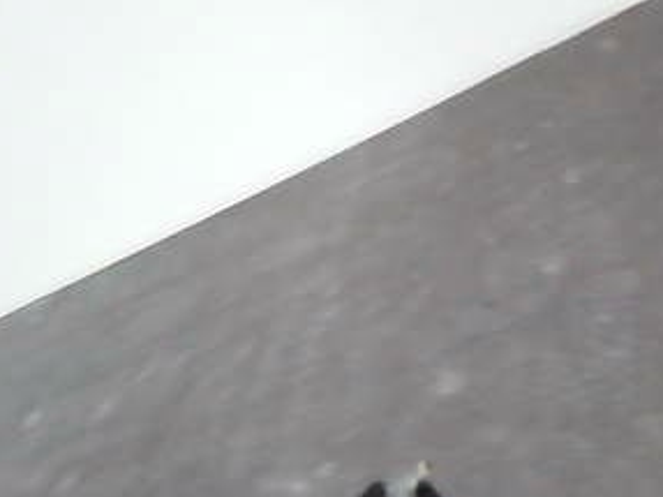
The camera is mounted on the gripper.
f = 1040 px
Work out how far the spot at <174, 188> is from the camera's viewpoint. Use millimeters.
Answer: 889mm.
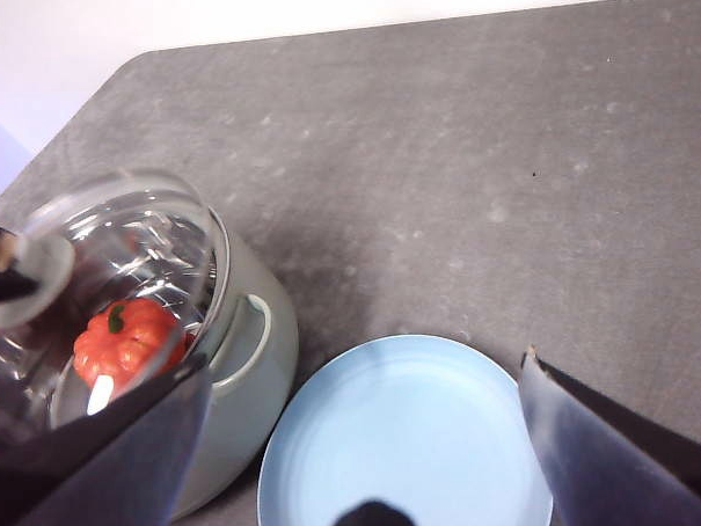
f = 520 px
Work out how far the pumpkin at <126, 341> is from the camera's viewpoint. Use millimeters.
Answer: 387mm.
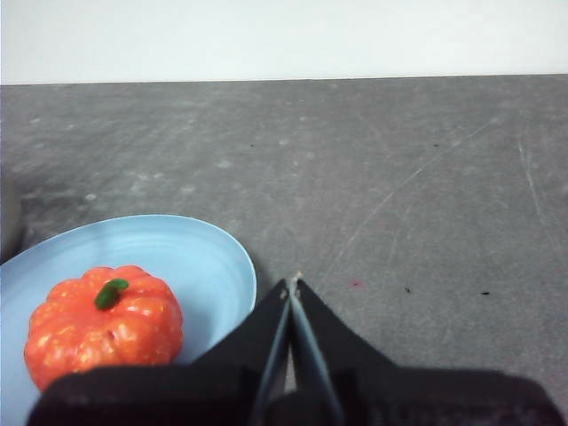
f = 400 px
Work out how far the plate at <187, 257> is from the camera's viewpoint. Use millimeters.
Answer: 324mm.
